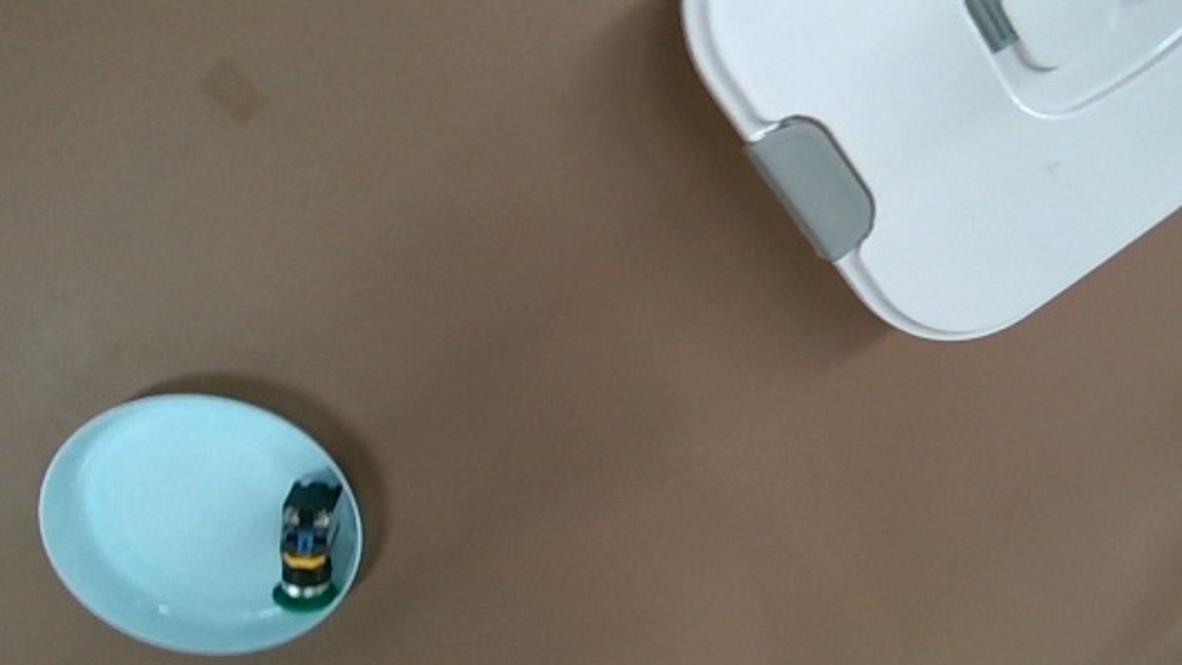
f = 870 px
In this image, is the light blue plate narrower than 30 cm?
Yep.

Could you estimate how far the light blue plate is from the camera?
54.6 cm.

